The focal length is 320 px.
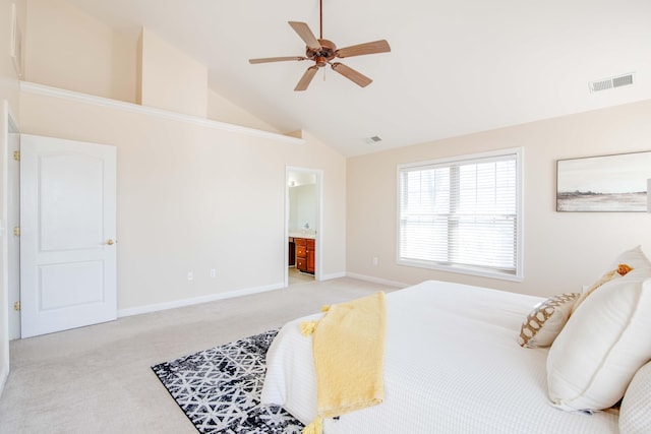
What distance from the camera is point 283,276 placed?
5477 mm

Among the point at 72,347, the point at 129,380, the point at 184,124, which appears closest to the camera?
the point at 129,380

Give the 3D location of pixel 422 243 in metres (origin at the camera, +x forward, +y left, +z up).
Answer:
(5.30, -1.62, -0.44)

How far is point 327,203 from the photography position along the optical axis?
619 centimetres

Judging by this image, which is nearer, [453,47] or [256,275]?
[453,47]

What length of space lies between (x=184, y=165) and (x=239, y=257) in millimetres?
1587

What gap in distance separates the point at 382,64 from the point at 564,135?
2318 mm

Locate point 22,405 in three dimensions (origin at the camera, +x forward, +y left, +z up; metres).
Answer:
(2.09, 1.98, -1.23)

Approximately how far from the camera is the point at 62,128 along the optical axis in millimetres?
3518

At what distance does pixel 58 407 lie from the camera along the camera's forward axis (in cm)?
207

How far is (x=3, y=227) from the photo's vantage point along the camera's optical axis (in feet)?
7.50

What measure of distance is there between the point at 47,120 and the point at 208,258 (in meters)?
2.41

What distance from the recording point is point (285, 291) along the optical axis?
17.1ft

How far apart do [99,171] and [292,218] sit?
5118 mm

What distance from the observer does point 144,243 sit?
13.3ft

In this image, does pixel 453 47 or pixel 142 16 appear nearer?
pixel 453 47

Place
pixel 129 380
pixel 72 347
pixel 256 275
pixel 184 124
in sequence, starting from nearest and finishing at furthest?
1. pixel 129 380
2. pixel 72 347
3. pixel 184 124
4. pixel 256 275

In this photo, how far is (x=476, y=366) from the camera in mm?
1433

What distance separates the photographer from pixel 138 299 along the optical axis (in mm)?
4004

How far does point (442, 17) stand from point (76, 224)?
4326 millimetres

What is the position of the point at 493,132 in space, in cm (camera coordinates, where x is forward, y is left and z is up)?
(439, -232, 116)

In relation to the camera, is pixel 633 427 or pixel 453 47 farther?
pixel 453 47

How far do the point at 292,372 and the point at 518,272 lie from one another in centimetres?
357
